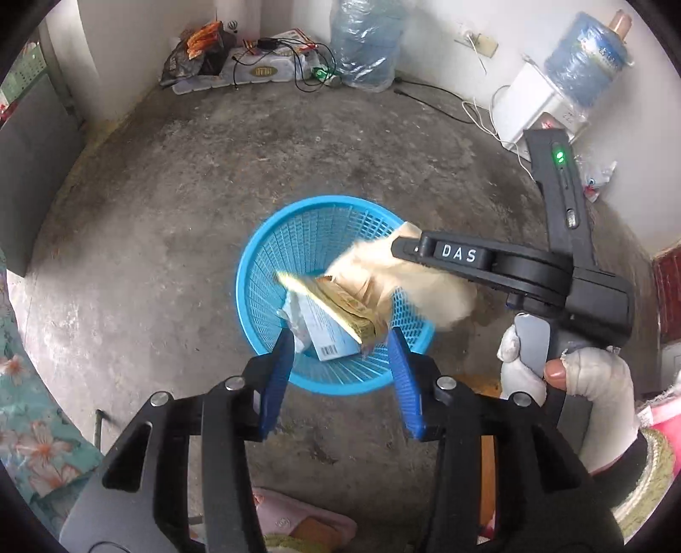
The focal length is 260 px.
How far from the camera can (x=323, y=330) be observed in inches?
16.47

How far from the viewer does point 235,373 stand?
43.3 centimetres

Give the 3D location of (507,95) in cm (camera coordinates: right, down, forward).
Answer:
(68.5, -72.7, 73.9)

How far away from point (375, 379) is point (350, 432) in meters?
0.247

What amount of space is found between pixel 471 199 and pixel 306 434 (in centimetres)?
72.4

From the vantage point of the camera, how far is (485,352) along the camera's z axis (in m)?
0.536

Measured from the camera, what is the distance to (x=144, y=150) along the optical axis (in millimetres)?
553

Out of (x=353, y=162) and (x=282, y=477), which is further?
(x=353, y=162)

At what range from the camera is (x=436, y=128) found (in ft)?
2.484

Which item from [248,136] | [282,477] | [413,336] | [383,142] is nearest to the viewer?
[413,336]

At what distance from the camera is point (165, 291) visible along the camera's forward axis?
0.455 m

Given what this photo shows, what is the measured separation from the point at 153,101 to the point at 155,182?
0.454m

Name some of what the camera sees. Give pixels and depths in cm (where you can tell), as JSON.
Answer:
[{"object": "barcode", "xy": [329, 349], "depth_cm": 41.2}, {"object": "flat yellow-edged packet", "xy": [336, 311]}, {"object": "grey concrete floor", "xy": [170, 213], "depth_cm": 50.9}, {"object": "basket", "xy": [264, 255], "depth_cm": 32.5}]

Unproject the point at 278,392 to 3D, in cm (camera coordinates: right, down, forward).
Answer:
(-2.4, 4.6, 8.8)

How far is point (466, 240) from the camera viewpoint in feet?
0.382

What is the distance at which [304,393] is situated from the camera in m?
0.444

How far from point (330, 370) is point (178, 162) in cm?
63.8

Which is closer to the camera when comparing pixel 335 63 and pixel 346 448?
pixel 346 448
